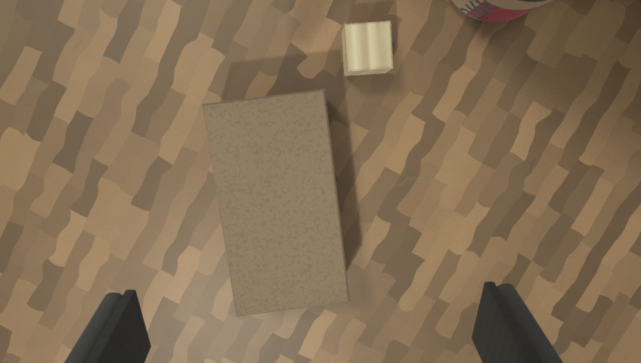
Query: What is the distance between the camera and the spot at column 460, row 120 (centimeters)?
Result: 19.5
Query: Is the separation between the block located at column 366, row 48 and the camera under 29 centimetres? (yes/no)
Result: Yes.
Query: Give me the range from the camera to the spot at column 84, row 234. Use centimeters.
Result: 19.7
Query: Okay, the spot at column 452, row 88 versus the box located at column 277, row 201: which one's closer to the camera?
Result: box located at column 277, row 201
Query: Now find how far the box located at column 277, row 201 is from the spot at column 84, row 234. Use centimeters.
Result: 10.2
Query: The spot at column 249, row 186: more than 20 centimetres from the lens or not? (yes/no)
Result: No.
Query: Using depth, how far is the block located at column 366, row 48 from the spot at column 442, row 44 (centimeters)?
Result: 4.2
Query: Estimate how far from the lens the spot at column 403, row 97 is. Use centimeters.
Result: 19.2
